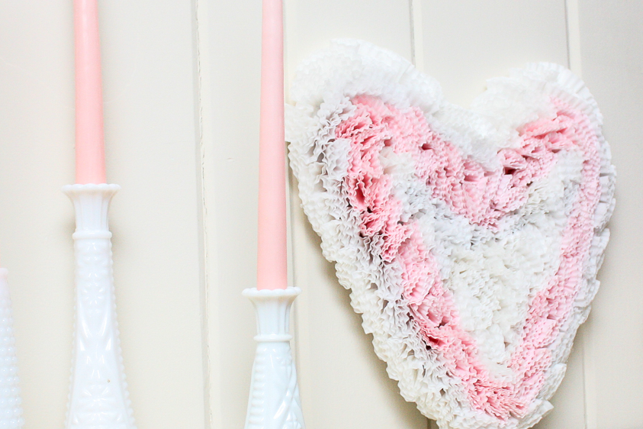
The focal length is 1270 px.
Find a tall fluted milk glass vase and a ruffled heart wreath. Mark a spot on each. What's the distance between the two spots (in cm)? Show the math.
Tall fluted milk glass vase: at (98, 373), depth: about 87.5 cm
Ruffled heart wreath: at (457, 227), depth: about 103.1 cm
Difference across the image: about 28.8 cm
Depth difference = 103.1 - 87.5 = 15.6 cm
Total distance = sqrt(difference across the image^2 + depth difference^2) = sqrt(28.8^2 + 15.6^2) = 32.8 cm
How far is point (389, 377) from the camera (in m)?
1.029
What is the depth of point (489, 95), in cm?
109.8
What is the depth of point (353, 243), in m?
0.988
